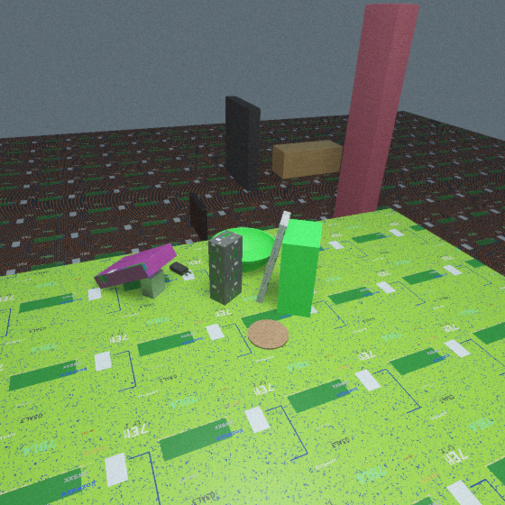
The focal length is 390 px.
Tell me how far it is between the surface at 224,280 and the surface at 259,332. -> Roughly 13.8cm
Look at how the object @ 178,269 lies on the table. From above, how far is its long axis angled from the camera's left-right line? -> Roughly 39°
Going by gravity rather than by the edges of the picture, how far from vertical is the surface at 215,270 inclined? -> Roughly 0°
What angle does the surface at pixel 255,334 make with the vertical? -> Roughly 90°
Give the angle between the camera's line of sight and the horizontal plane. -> Roughly 31°
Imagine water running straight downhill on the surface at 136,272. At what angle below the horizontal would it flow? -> Roughly 90°
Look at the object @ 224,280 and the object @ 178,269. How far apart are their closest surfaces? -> Roughly 9.7cm
